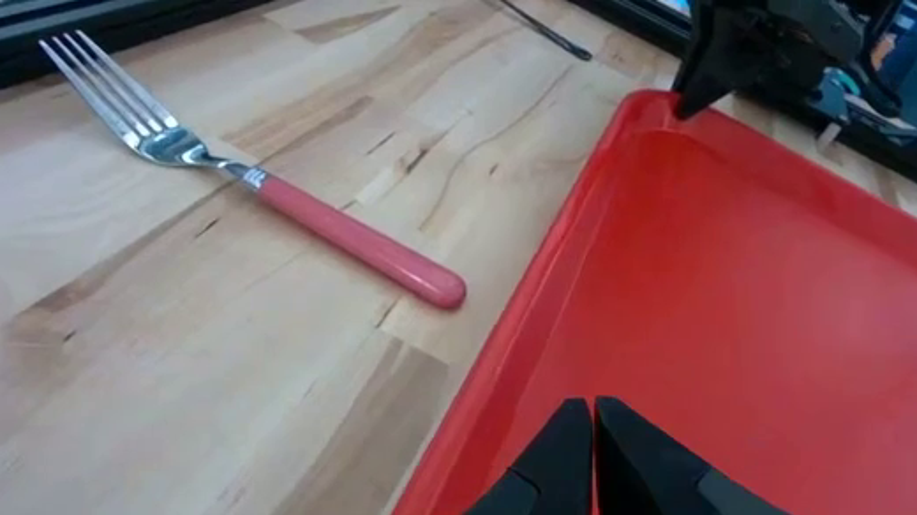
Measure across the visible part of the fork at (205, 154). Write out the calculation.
True size ≈ 20.1 cm
Opposite edges: (44, 50), (442, 308)
Size in pixels = √((442 − 44)² + (308 − 50)²) = 474 px
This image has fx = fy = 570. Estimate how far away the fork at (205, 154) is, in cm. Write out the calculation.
Depth = focal length × true size / size in pixels = 570 × 20.1 / 474 = 24.2 cm
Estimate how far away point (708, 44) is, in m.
0.395
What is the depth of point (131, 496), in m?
0.157
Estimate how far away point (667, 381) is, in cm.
25.9
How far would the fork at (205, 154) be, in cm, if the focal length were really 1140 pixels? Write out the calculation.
Depth = focal length × true size / size in pixels = 1140 × 20.1 / 474 = 48.3 cm
